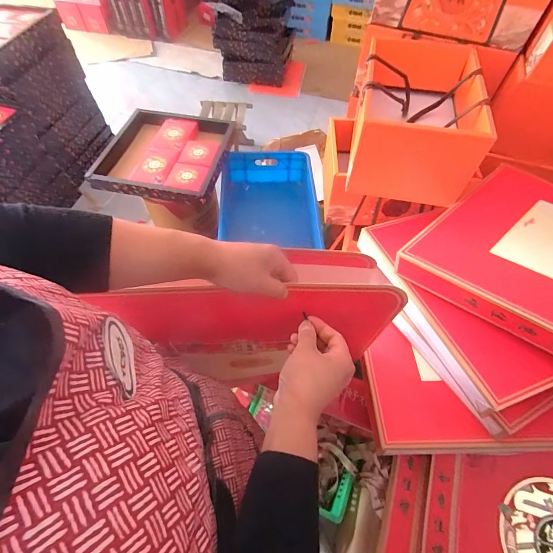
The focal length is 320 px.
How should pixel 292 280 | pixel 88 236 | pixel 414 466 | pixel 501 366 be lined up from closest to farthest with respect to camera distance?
pixel 88 236 → pixel 292 280 → pixel 501 366 → pixel 414 466

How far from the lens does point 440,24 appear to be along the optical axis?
0.780 meters

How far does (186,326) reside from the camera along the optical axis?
45.0 centimetres

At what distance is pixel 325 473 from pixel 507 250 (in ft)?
2.501

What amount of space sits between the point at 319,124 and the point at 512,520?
2.109 metres

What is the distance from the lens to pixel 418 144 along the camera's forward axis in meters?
0.631

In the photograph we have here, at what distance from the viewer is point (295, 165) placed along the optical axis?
131.7 centimetres

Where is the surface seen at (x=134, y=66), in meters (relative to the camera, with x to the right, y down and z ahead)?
(-1.015, -1.499, 2.298)

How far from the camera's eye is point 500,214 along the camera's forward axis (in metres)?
0.706

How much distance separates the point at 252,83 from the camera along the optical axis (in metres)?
2.214

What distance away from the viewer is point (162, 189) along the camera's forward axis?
3.542 feet

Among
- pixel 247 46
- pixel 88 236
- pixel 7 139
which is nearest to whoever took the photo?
pixel 88 236

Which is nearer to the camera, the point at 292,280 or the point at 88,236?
the point at 88,236

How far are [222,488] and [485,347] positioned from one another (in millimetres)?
545

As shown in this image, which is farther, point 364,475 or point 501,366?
point 364,475

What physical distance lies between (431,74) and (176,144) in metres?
0.858

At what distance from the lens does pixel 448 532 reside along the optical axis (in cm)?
65.6

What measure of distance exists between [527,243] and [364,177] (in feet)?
1.104

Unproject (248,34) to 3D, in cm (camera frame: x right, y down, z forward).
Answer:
(-17.4, -149.3, 198.8)

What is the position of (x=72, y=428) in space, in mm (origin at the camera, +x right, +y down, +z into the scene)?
(-91, 68, 144)

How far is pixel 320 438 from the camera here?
0.971 meters

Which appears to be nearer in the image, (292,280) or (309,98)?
(292,280)

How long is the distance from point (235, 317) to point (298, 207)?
1064mm
